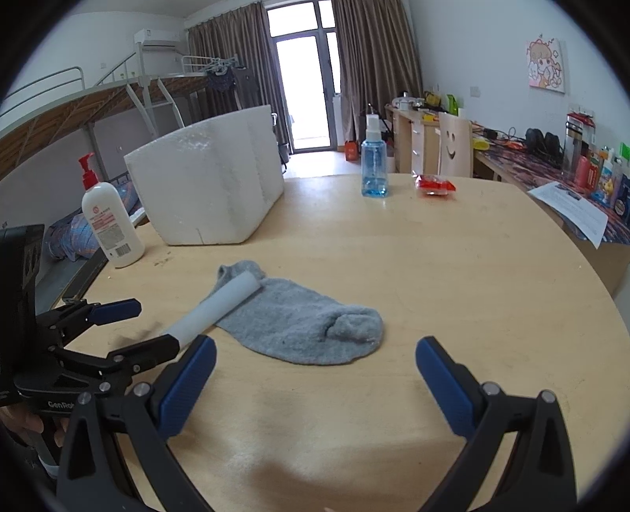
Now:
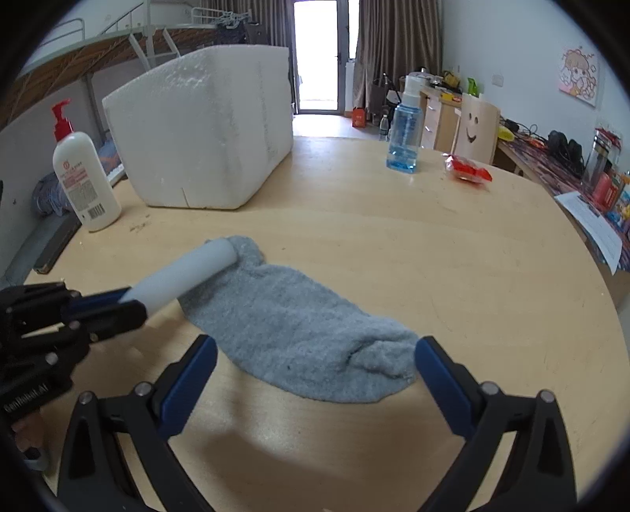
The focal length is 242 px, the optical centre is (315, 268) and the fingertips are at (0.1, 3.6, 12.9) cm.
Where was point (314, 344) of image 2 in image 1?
[302, 324]
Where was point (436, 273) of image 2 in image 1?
[401, 272]
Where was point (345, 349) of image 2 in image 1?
[322, 323]
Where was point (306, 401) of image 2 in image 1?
[298, 366]
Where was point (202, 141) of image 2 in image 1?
[210, 191]
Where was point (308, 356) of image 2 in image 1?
[297, 332]
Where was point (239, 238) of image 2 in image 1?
[245, 262]
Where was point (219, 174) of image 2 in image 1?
[225, 215]
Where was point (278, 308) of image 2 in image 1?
[276, 306]
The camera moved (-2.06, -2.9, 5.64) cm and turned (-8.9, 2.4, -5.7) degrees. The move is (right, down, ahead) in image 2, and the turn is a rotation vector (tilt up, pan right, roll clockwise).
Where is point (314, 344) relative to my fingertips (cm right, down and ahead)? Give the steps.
Same point in image 1: (302, 324)
Lens distortion: small
Corrected for the turn = (302, 324) rotated by (8.9, -2.4, 5.7) degrees = (289, 284)
Shift in y = 284 - 344 = -60 px
Pixels from centre = 284 - 268 = 16 px
Depth = (focal length * move down - pixels from centre * move ahead) / shift = (242 * (-2.9) - 16 * 5.64) / (-60) = (-701.8 - 90.24) / (-60) = -792.04 / (-60) = 13.2 cm
Right of the camera ~ 0.0 cm
Down from the camera ~ 4.3 cm
From the fingertips = (right, down, depth) - fingertips = (0.0, 4.3, 13.2) - (0.1, 3.6, 12.9) = (-0.1, 0.7, 0.3) cm
Between the fingers? yes
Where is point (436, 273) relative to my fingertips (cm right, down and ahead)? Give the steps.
Same point in image 1: (401, 272)
Lens distortion: too large to triangulate
Depth ~ 17.4 cm
Right of the camera ~ 9.6 cm
Down from the camera ~ 0.4 cm
From the fingertips = (right, down, depth) - fingertips = (9.6, 0.4, 17.4) - (0.1, 3.6, 12.9) = (9.5, -3.2, 4.5) cm
Between the fingers? no
